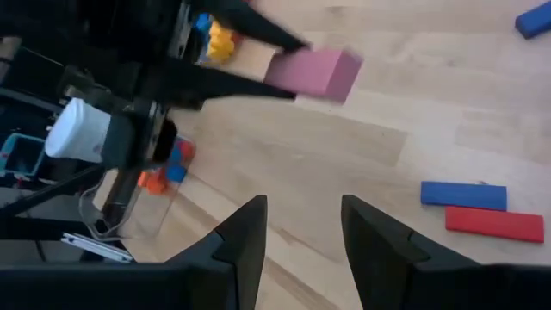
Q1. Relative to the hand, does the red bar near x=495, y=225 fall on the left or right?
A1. right

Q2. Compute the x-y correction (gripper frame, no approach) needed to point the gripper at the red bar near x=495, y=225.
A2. right: 20.3 cm; down: 10.1 cm

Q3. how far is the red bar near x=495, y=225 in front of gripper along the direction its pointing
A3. 13.3 cm

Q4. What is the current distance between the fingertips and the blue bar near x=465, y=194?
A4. 26.3 cm

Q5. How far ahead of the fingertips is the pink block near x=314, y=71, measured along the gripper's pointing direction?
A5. 5.4 cm

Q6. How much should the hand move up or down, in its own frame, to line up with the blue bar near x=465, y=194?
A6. down: 8.3 cm

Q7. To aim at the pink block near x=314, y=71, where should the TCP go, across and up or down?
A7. right: 0.9 cm; up: 4.7 cm

